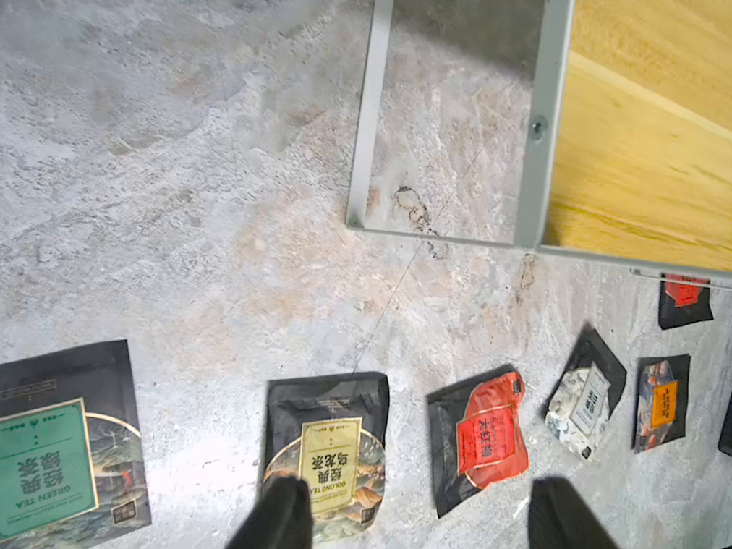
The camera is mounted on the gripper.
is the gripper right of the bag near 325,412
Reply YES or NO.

YES

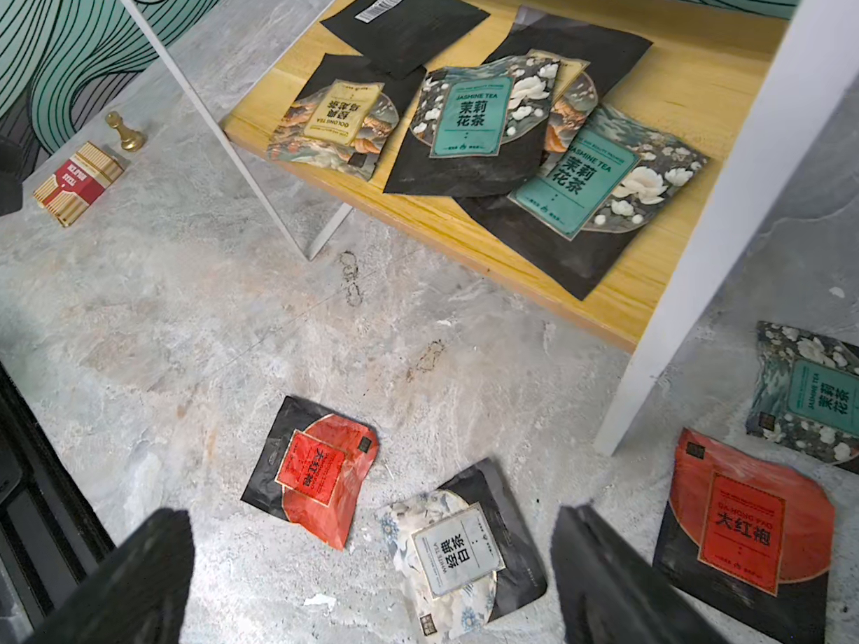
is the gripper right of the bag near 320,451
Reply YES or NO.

YES

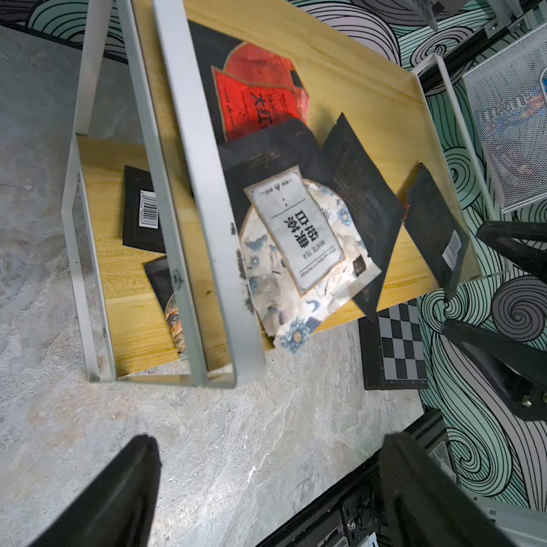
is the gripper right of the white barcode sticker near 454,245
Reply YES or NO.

NO

